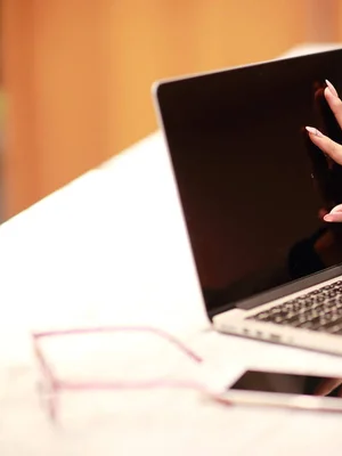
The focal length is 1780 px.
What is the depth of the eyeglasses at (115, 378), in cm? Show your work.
Opposite edges: (43, 384), (198, 354)
True size ≈ 13.1 cm
Size in the image = sqrt((198 - 43)^2 + (384 - 354)^2) = 158 px
Distance = focal length * true size / size in the image = 1780 * 13.1 / 158 = 147.6 cm
